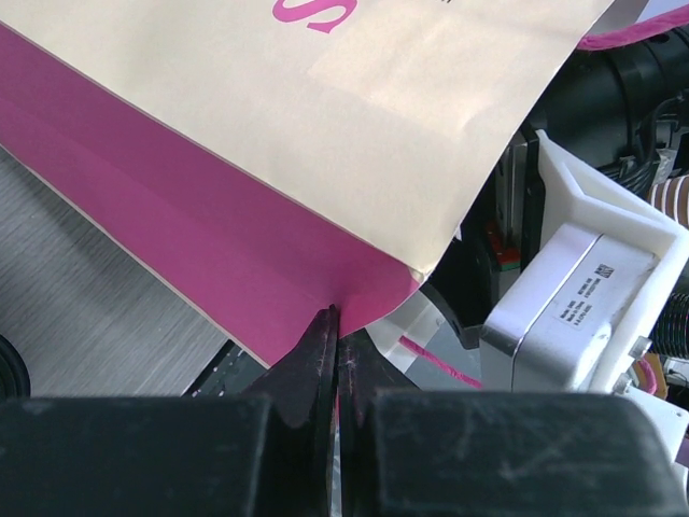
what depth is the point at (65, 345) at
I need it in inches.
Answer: In camera coordinates, the point at (65, 345) has a depth of 11.6 in.
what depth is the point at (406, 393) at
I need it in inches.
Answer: In camera coordinates, the point at (406, 393) has a depth of 1.3 in.
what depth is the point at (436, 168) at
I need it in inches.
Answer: In camera coordinates, the point at (436, 168) has a depth of 4.4 in.
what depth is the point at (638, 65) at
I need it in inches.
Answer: In camera coordinates, the point at (638, 65) has a depth of 6.1 in.
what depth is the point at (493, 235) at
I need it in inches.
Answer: In camera coordinates, the point at (493, 235) has a depth of 6.8 in.
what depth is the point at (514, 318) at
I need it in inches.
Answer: In camera coordinates, the point at (514, 318) has a depth of 4.3 in.
